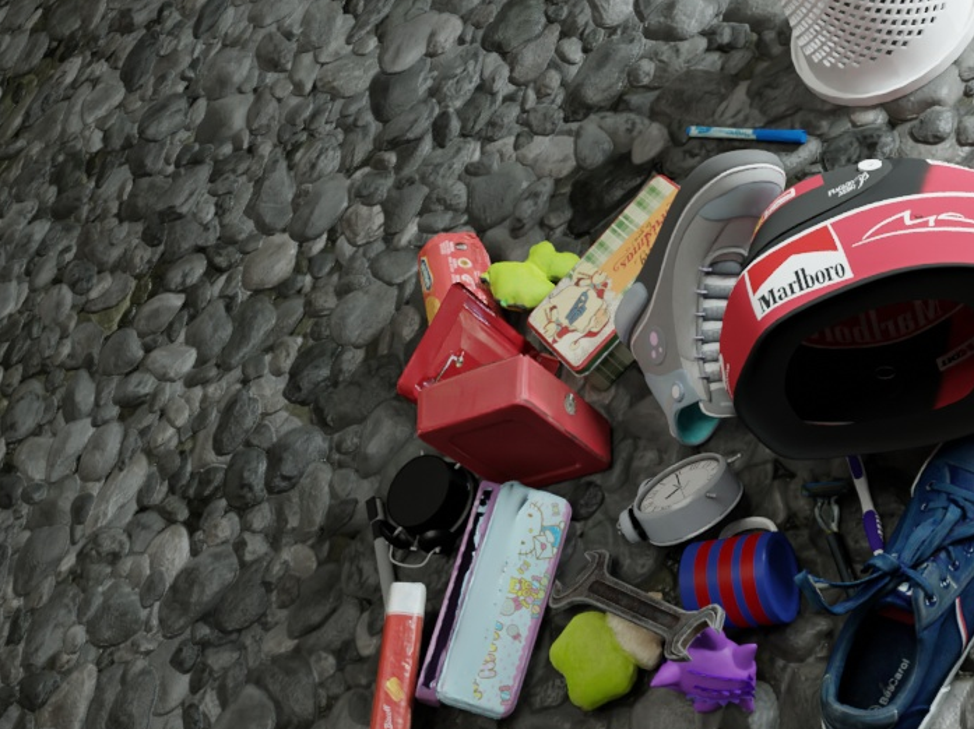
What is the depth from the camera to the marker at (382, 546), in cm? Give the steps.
Edge pixels: (366, 499), (386, 611)
Physical span parallel to the image plane ≈ 11.5 cm
Apparent span = sqrt((386 - 366)^2 + (611 - 499)^2) = 114 px
Focal length ≈ 1280 px
Depth = focal length * physical span / apparent span = 1280 * 11.5 / 114 = 129.1 cm
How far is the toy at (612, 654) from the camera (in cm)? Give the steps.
Edge pixels: (572, 703), (651, 631)
Physical span parallel to the image plane ≈ 9.2 cm
Apparent span = sqrt((651 - 572)^2 + (703 - 631)^2) = 107 px
Depth = focal length * physical span / apparent span = 1280 * 9.2 / 107 = 110.1 cm
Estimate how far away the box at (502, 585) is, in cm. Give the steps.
Edge pixels: (531, 487), (461, 709)
Physical span parallel to the image plane ≈ 21.5 cm
Apparent span = sqrt((531 - 461)^2 + (709 - 487)^2) = 233 px
Depth = focal length * physical span / apparent span = 1280 * 21.5 / 233 = 118.1 cm
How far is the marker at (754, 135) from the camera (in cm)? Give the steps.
Edge pixels: (685, 133), (809, 137)
Physical span parallel to the image plane ≈ 12.4 cm
Apparent span = sqrt((809 - 685)^2 + (137 - 133)^2) = 124 px
Depth = focal length * physical span / apparent span = 1280 * 12.4 / 124 = 128.0 cm
